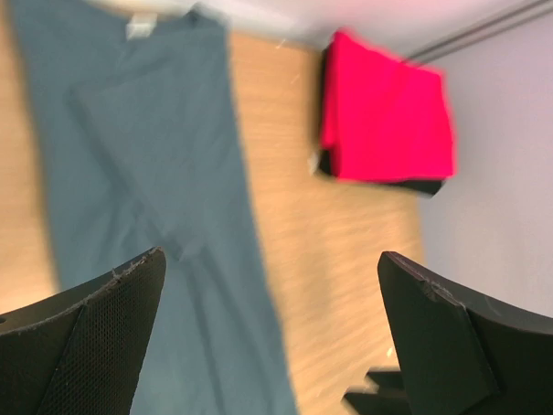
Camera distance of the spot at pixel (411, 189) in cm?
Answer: Along the camera's viewing axis, the spot at pixel (411, 189) is 67.3 cm out.
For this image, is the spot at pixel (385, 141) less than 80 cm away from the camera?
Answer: Yes.
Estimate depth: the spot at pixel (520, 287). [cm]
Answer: The spot at pixel (520, 287) has a depth from the camera of 64.0 cm.
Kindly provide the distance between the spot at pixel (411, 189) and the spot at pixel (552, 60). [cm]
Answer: The spot at pixel (411, 189) and the spot at pixel (552, 60) are 29.9 cm apart.
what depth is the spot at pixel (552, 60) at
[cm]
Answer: The range from the camera to the spot at pixel (552, 60) is 57.1 cm.
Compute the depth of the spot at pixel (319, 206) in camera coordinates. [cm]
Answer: From the lens, the spot at pixel (319, 206) is about 57.2 cm away.
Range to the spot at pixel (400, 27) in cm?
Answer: The distance from the camera to the spot at pixel (400, 27) is 59.8 cm.
